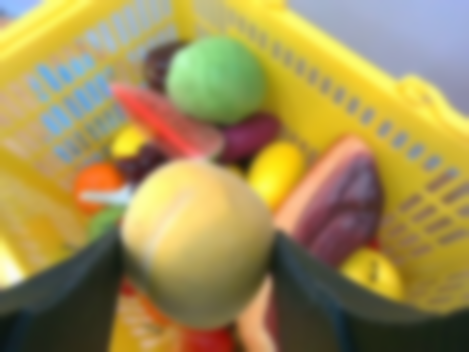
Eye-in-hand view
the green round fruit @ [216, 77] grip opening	0.094 m
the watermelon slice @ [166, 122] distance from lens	0.356 m
